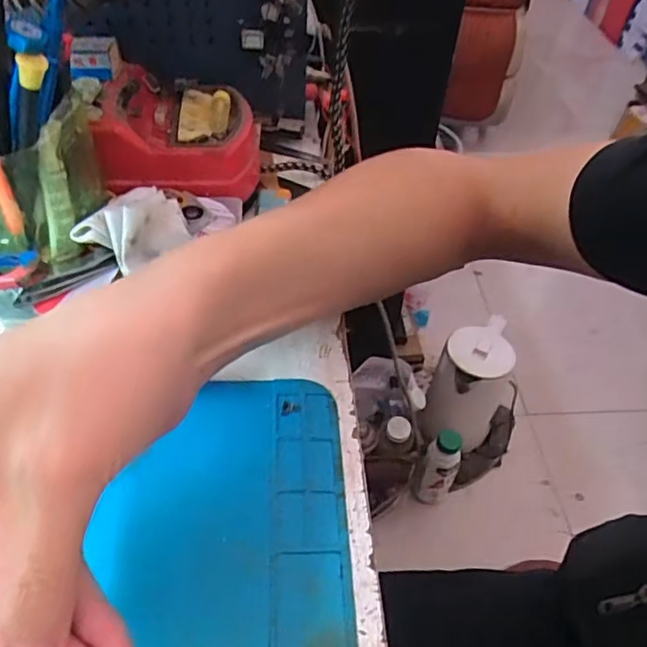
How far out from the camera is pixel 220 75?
0.430 meters

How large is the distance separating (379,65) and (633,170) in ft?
1.624

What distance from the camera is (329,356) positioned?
33.7cm

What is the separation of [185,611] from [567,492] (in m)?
1.144

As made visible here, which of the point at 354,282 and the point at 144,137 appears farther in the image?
the point at 144,137

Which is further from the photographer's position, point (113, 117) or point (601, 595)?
point (601, 595)

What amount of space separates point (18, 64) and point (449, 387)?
41.85 inches

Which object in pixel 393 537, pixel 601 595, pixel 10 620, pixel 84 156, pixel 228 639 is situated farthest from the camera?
pixel 393 537

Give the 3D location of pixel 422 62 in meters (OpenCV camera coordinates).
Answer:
(0.117, -0.311, 0.712)

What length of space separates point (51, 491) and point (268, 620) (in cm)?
11.0

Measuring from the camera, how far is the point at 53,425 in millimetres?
176

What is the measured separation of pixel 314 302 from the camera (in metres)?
0.297

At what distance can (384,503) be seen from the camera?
1.140m

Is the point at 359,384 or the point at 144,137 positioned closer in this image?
the point at 144,137

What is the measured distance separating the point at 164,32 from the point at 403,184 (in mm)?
215

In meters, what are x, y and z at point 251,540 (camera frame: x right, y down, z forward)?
(-0.031, 0.092, 0.255)

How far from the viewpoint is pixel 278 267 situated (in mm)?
263

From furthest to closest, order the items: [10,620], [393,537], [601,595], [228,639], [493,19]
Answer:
[493,19]
[393,537]
[601,595]
[228,639]
[10,620]

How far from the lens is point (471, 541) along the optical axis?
1.116m

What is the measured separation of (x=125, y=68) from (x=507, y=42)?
5.760ft

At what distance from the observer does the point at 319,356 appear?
1.102ft

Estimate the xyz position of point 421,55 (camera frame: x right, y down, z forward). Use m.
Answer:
(0.115, -0.314, 0.703)

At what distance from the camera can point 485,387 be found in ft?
4.124
